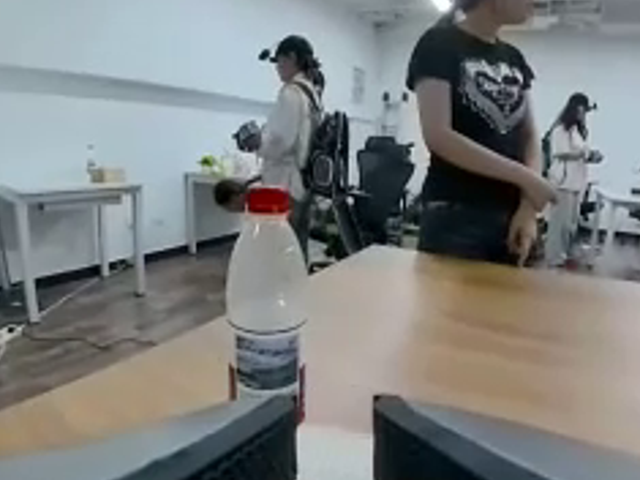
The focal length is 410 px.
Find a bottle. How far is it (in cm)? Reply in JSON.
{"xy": [268, 276], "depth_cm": 29.4}
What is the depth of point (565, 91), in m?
4.656
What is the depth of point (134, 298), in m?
2.459
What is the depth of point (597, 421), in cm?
34.0
